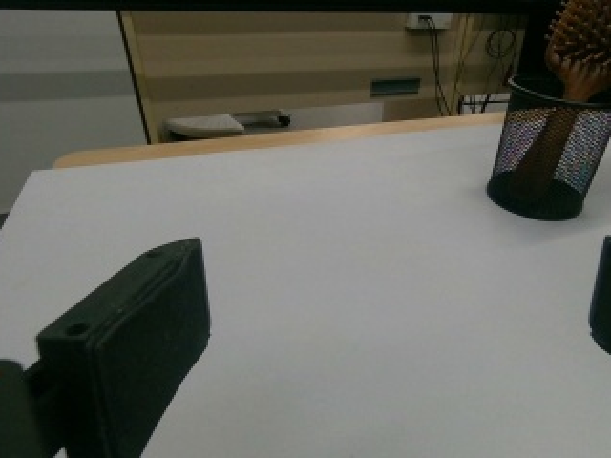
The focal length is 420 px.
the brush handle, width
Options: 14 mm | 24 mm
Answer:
24 mm
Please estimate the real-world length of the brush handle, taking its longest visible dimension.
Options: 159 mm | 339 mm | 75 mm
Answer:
75 mm
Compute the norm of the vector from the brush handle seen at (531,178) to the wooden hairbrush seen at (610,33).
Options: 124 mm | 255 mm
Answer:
124 mm
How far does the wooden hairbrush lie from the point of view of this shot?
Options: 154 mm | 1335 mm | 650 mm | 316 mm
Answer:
316 mm
